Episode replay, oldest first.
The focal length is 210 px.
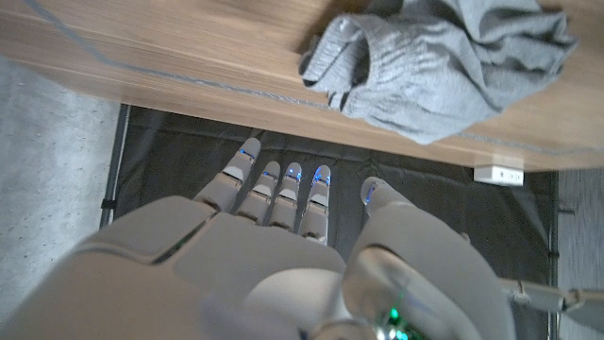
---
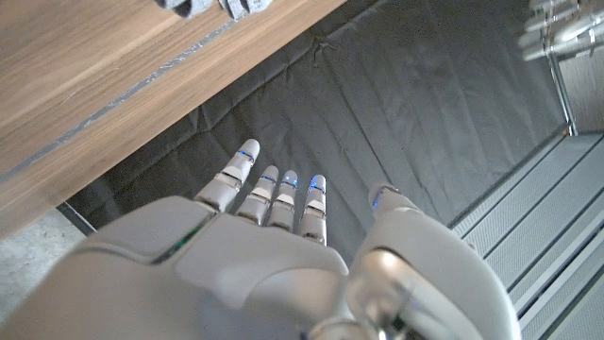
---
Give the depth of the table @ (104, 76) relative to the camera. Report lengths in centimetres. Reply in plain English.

From where the picture was taken, the table @ (104, 76) is about 25 cm away.

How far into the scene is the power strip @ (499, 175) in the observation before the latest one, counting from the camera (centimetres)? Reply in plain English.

The power strip @ (499, 175) in the observation before the latest one sits 76 cm from the camera.

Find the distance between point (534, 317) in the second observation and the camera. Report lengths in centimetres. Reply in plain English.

By my estimate, point (534, 317) in the second observation is 77 cm from the camera.

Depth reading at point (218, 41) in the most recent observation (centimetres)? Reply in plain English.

Relative to the camera, point (218, 41) in the most recent observation sits at a depth of 35 cm.

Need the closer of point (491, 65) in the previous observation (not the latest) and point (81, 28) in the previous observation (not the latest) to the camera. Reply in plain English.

Looking at point (491, 65) in the previous observation (not the latest) and point (81, 28) in the previous observation (not the latest), what sits nearer the lens is point (491, 65) in the previous observation (not the latest).

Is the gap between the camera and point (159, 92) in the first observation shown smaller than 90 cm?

yes

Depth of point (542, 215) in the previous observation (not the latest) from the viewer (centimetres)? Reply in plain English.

The camera sees point (542, 215) in the previous observation (not the latest) at a depth of 86 cm.

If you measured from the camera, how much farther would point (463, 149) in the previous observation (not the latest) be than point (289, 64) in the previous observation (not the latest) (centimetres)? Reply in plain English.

Relative to the camera, point (463, 149) in the previous observation (not the latest) is deeper than point (289, 64) in the previous observation (not the latest) by 29 cm.

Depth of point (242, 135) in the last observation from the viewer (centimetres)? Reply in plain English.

Point (242, 135) in the last observation sits 59 cm from the camera.

